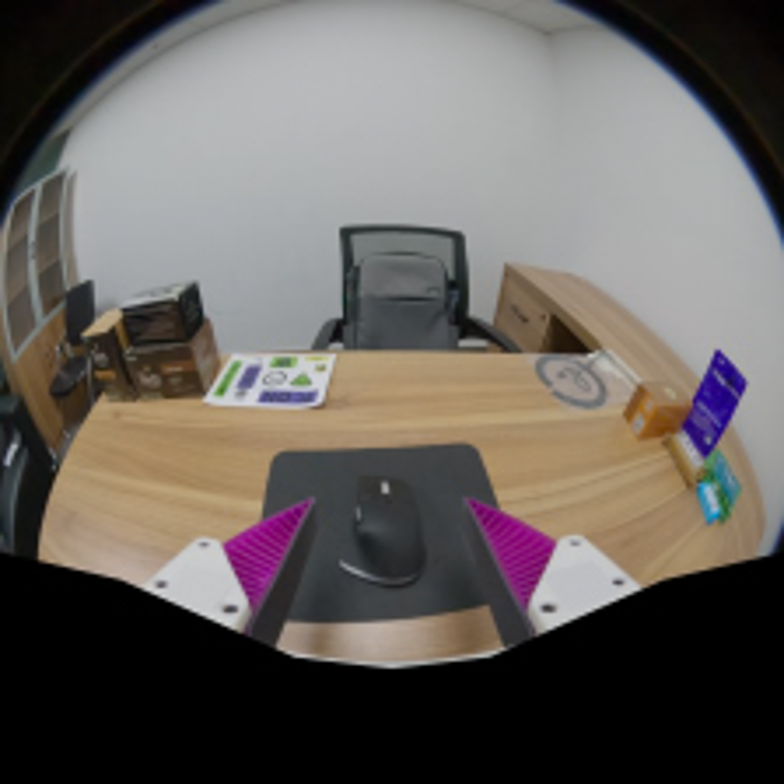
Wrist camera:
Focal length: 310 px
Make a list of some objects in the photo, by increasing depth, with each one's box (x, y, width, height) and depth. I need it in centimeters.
1. black computer mouse: [340, 476, 87, 112]; 23.6 cm
2. black box: [122, 280, 81, 66]; 33.8 cm
3. black mouse pad: [262, 444, 235, 179]; 34.4 cm
4. brown cardboard box: [126, 318, 94, 81]; 37.3 cm
5. white sticker sheet: [203, 354, 133, 56]; 46.6 cm
6. black office chair: [312, 224, 210, 130]; 87.4 cm
7. wooden cabinet: [494, 266, 101, 88]; 107.4 cm

